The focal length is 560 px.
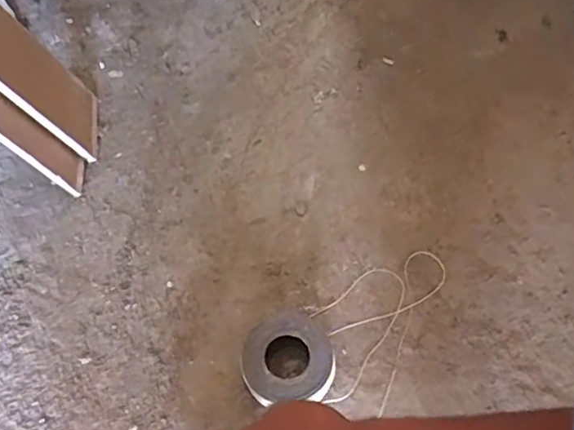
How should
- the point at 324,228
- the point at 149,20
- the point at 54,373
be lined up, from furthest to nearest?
the point at 149,20 → the point at 324,228 → the point at 54,373

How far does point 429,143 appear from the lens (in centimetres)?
67.2

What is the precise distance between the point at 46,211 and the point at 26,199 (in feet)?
0.102

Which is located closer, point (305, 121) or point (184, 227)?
point (184, 227)

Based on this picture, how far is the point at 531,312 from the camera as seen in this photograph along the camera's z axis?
56.3 cm

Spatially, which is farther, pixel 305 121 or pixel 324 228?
pixel 305 121

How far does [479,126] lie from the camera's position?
68.4 centimetres

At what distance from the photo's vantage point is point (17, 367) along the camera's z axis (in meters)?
0.561

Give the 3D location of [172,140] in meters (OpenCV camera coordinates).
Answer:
(-0.140, -0.091, 0.691)

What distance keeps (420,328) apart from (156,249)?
292 millimetres

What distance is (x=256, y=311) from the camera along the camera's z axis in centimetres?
58.3

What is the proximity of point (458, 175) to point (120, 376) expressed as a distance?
1.395ft

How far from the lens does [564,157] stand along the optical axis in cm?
65.0

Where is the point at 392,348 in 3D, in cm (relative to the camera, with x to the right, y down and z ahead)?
(10.3, 13.1, 55.2)

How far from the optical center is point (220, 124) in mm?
698

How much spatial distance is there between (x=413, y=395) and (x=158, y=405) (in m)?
0.242

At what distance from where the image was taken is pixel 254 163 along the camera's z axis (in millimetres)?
671

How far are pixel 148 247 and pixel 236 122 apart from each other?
192 millimetres

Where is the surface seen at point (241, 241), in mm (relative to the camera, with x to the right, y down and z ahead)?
(-51, 29, 623)

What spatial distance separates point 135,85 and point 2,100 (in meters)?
0.201

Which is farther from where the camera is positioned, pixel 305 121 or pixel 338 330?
pixel 305 121

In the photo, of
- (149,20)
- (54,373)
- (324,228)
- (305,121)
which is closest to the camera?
(54,373)

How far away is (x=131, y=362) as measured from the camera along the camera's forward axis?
558mm
